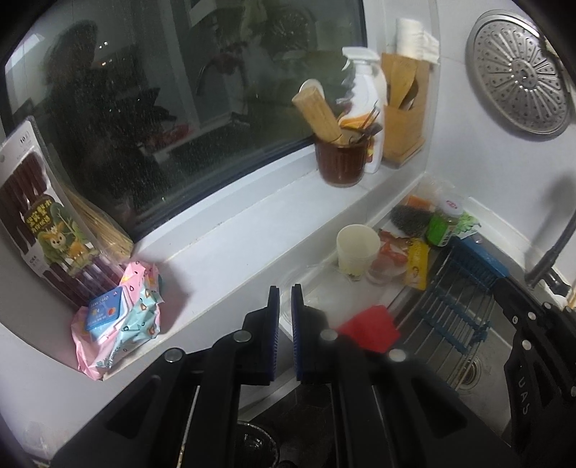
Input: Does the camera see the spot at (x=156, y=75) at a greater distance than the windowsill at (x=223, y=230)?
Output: No
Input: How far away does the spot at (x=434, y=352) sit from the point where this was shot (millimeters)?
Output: Approx. 339 mm
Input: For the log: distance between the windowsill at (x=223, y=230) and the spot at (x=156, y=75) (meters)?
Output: Approx. 0.273 m
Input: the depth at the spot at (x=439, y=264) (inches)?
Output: Approx. 16.2 in
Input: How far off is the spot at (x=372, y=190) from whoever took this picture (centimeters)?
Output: Approx. 39.0 cm
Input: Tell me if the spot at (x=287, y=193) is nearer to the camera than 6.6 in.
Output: No
